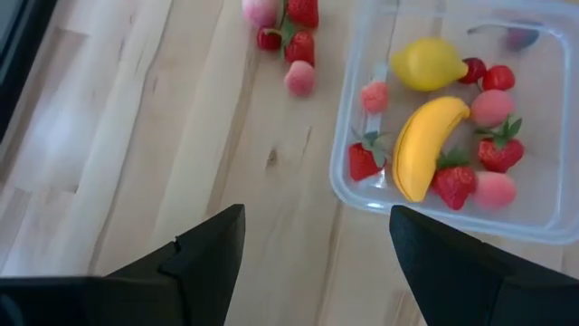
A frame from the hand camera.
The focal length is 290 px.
Imagine arms parked at each side of the frame. Which arm, left or right, would need to stretch more to reach the banana?
A. left
B. right
-> A.
Seen through the front of a slide of this image, which side holds the pink peach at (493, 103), right or left?
A. left
B. right
-> B.
If this photo were rotated a quarter turn clockwise, would the pink berry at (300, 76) end up below or above the pink peach?
A. below
B. above
-> B.
From the camera's view, to catch the pink berry before it topples sideways into the banana, put the support on its right or left side?
A. right
B. left
-> A.
